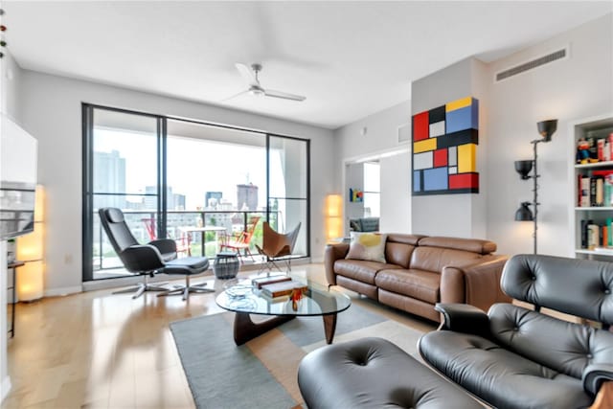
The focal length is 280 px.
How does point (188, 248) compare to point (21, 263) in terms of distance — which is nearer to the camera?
point (21, 263)

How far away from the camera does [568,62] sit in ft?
9.19

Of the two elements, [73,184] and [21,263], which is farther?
[73,184]

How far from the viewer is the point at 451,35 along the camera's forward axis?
2.86 meters

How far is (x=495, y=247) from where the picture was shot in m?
2.84

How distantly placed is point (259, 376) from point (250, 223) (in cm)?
407

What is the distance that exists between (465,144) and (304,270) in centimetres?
328

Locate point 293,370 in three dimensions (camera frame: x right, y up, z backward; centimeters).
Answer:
(-9, -115, -195)

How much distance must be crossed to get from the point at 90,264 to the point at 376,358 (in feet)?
14.0

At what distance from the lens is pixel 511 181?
3240 mm

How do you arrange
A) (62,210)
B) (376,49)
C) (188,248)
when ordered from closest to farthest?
(376,49), (62,210), (188,248)

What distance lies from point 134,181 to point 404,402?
179 inches

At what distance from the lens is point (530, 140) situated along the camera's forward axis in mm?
3084

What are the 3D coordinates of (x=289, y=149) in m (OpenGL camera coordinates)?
(-0.35, 1.14, -5.91)

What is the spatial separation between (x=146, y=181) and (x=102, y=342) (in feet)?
8.61

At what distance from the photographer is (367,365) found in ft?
4.26

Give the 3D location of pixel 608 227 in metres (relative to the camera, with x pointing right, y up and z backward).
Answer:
(2.51, -0.19, -2.35)

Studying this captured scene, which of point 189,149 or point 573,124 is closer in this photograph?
point 573,124

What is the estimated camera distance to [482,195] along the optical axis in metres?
3.40

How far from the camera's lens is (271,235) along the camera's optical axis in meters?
4.63

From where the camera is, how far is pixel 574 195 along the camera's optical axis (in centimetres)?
246

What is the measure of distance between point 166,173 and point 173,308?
2245 millimetres

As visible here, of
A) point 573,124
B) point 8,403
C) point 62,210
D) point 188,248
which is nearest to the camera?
point 8,403
